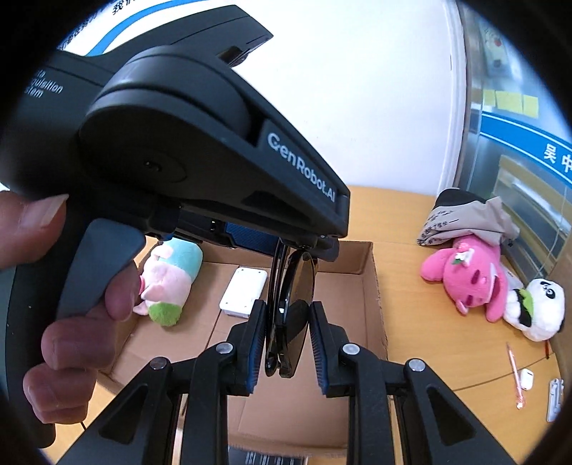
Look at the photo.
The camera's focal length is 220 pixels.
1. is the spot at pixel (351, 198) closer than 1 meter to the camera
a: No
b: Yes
b
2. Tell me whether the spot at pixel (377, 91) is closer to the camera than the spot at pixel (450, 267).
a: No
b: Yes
a
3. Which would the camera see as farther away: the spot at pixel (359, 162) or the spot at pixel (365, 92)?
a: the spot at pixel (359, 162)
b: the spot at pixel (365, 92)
a
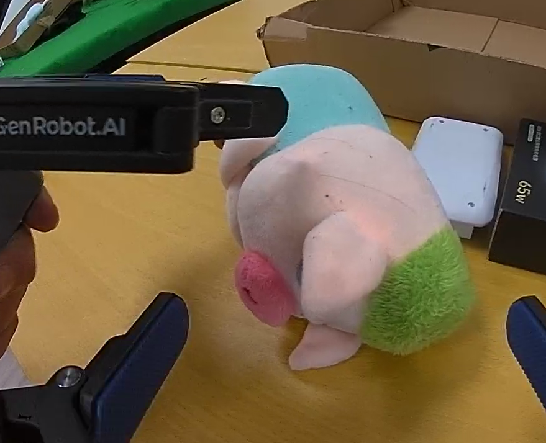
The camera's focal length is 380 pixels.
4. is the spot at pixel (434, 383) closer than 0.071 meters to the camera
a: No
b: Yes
a
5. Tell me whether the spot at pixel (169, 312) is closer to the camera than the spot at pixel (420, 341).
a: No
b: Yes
b
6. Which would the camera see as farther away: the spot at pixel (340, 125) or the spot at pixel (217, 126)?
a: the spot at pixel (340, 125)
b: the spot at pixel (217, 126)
a
